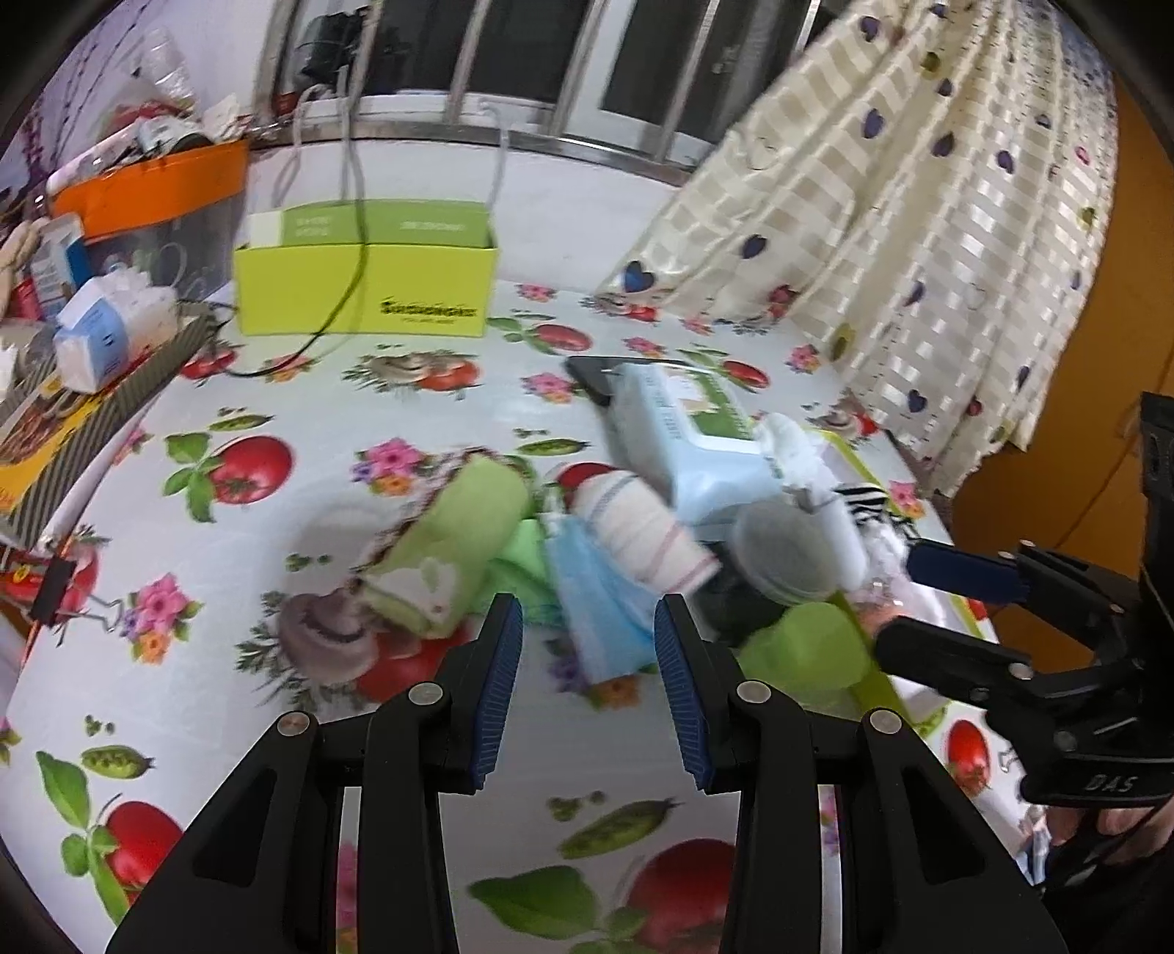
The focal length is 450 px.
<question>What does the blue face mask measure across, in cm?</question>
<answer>around 3.7 cm</answer>
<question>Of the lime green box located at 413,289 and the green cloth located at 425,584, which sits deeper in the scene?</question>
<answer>the lime green box</answer>
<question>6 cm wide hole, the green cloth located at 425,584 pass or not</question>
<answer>yep</answer>
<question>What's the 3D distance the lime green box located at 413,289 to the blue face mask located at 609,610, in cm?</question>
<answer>around 35.2 cm</answer>
